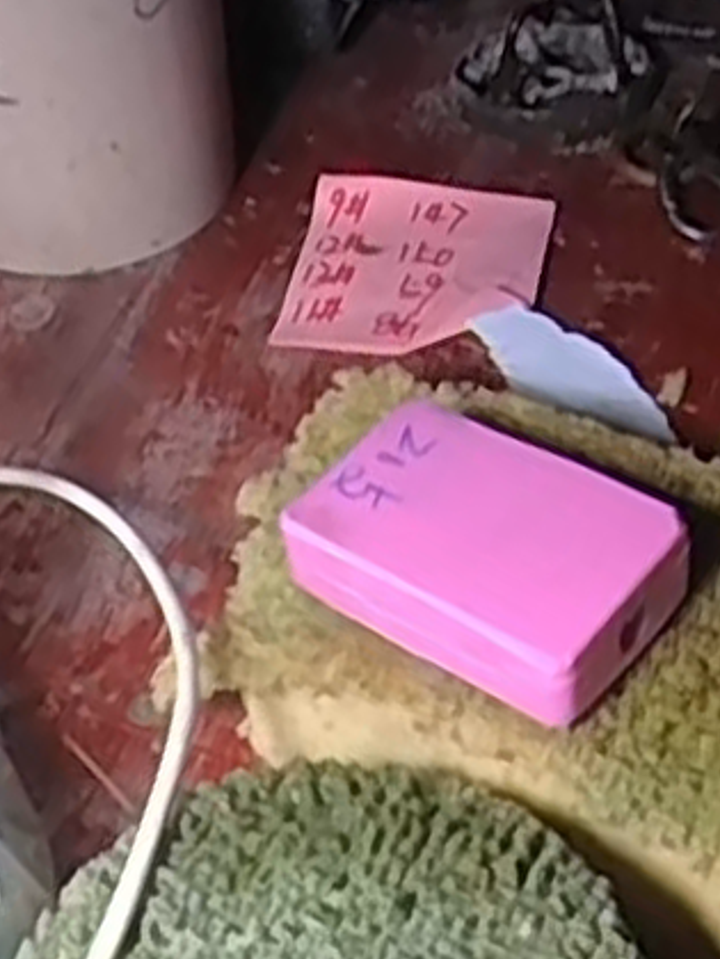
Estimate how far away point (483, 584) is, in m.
0.27
